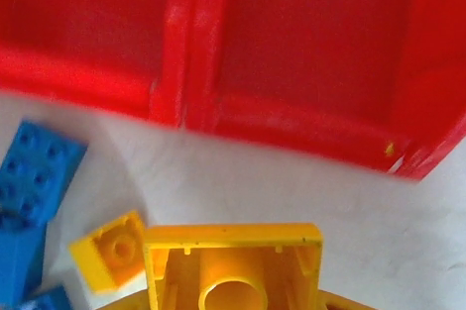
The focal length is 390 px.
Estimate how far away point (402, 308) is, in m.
0.227
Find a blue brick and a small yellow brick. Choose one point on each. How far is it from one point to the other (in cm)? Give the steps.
Blue brick: pixel (36, 170), depth ≈ 19.9 cm
Small yellow brick: pixel (113, 250), depth ≈ 20.2 cm
Offset in the image plane ≈ 5.7 cm
Depth offset = 20.2 - 19.9 = 0.3 cm
Total distance = sqrt(offset in the image plane^2 + depth offset^2) = sqrt(5.7^2 + 0.3^2) = 5.7 cm
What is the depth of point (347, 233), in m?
0.225
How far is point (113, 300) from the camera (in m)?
0.226
